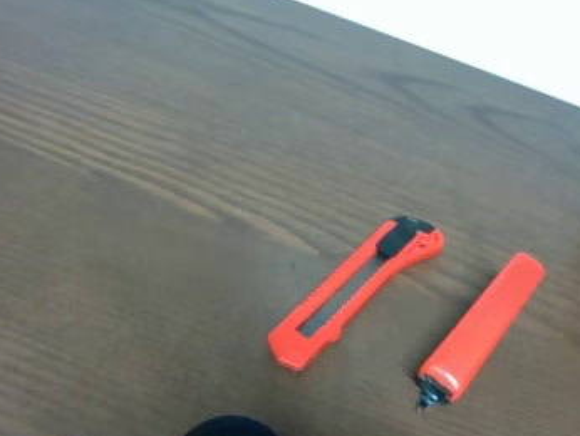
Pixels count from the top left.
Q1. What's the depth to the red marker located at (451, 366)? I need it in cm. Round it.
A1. 25 centimeters

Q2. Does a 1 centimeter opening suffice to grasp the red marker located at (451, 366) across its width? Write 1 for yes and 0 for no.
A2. 0

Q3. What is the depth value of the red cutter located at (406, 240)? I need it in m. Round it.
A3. 0.33 meters

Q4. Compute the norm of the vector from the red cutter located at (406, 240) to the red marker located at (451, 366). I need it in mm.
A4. 97 millimeters

